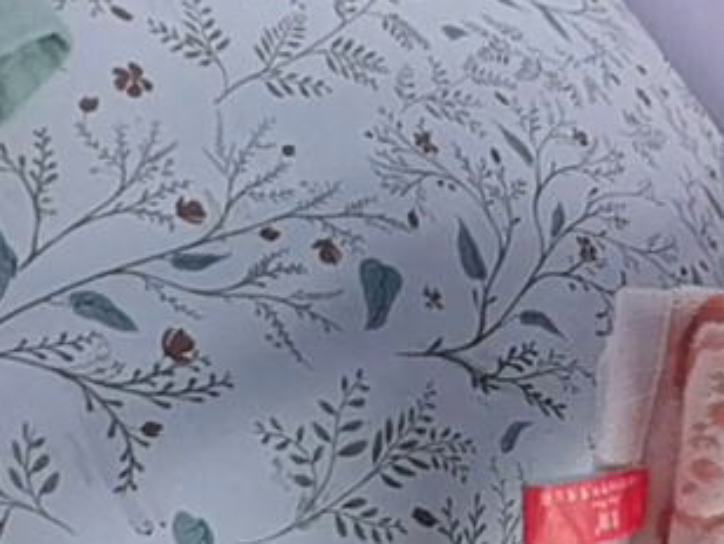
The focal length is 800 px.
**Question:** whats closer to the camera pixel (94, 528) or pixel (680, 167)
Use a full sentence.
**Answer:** Between pixel (680, 167) and pixel (94, 528), the nearer to the camera turns out to be pixel (94, 528).

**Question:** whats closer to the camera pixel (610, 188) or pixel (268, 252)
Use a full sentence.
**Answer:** Of pixel (610, 188) and pixel (268, 252), the one in front from the camera's view is pixel (268, 252).

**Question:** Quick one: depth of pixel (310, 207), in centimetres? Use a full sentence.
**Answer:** From the lens, pixel (310, 207) is about 31.0cm away.

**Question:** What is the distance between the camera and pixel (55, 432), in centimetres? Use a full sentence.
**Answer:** Looking through the camera, pixel (55, 432) is about 21.2cm away.

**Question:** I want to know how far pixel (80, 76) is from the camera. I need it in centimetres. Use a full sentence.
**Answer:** From the lens, pixel (80, 76) is about 27.9cm away.

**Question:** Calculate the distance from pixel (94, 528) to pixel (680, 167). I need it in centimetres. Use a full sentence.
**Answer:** Measured point to point, pixel (94, 528) and pixel (680, 167) are 46.8cm apart.

